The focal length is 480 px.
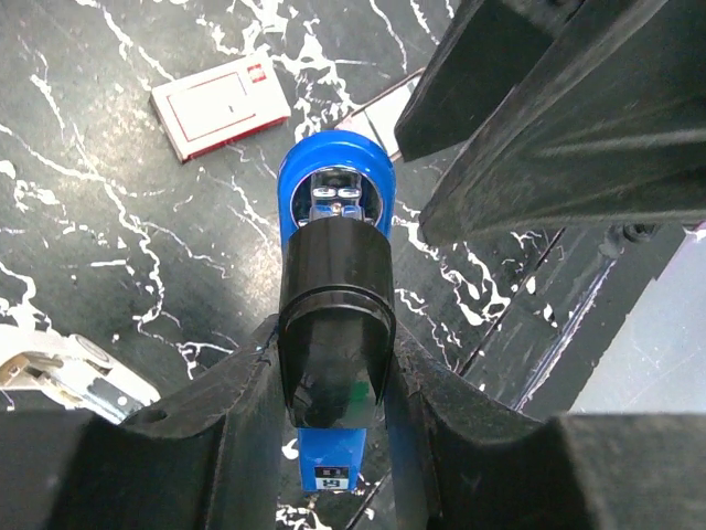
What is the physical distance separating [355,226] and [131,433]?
9.2 cm

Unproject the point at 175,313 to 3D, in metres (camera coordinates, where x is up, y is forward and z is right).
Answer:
(-0.028, 0.273, -0.103)

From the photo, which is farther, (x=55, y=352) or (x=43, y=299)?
(x=43, y=299)

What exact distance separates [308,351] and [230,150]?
0.640 feet

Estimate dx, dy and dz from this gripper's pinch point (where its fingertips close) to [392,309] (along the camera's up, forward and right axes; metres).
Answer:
(0.008, -0.030, 0.015)

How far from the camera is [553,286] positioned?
1.346 ft

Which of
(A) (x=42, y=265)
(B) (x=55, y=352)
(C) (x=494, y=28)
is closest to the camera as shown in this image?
(C) (x=494, y=28)

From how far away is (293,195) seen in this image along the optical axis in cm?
14.6

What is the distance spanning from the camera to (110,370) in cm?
25.2

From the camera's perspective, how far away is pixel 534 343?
15.93 inches

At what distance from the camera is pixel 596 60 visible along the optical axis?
9.3cm

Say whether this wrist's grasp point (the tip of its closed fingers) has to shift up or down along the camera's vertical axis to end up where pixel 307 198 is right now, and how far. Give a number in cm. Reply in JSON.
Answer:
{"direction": "up", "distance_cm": 4.0}

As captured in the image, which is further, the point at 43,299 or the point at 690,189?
the point at 43,299

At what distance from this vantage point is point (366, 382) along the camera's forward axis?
0.414 feet

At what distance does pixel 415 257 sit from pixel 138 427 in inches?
11.45

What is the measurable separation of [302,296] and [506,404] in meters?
0.333

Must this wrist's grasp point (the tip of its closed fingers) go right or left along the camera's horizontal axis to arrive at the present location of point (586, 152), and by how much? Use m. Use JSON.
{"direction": "right", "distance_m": 0.060}

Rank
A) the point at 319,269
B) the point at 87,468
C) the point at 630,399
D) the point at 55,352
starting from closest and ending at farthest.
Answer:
the point at 87,468 → the point at 319,269 → the point at 55,352 → the point at 630,399

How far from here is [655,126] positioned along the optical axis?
10.5 centimetres

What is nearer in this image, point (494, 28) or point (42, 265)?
point (494, 28)

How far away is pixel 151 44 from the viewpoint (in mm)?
258

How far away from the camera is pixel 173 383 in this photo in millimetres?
276

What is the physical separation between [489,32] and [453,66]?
13 mm

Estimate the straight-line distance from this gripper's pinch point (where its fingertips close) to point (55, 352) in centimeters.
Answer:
14.5

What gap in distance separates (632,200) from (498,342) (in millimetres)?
281

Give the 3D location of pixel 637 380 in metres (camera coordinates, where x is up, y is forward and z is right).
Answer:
(-0.114, 0.470, 0.279)

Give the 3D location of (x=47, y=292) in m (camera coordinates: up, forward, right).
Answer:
(-0.014, 0.244, -0.160)
